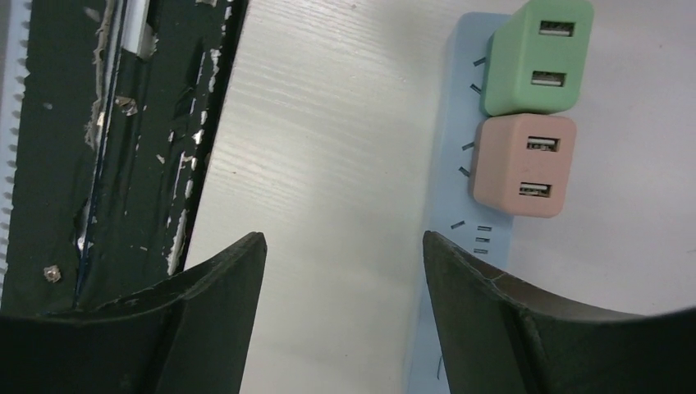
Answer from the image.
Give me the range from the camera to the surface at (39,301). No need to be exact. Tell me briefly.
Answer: The surface at (39,301) has a depth from the camera of 24 centimetres.
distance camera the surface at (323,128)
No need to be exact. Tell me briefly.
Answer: The depth of the surface at (323,128) is 21 centimetres.
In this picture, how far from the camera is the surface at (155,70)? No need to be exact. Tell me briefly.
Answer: Along the camera's viewing axis, the surface at (155,70) is 21 centimetres out.
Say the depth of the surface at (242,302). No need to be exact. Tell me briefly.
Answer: The surface at (242,302) appears at a camera distance of 12 centimetres.
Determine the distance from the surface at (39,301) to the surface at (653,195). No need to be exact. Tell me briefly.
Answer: The distance separating the surface at (39,301) and the surface at (653,195) is roughly 40 centimetres.
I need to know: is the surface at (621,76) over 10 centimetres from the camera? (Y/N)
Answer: Y.
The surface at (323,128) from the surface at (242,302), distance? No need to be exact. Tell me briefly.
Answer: The 3D distance between the surface at (323,128) and the surface at (242,302) comes to 13 centimetres.
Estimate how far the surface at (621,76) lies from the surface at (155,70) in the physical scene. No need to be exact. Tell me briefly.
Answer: Between the surface at (155,70) and the surface at (621,76), the distance is 27 centimetres.
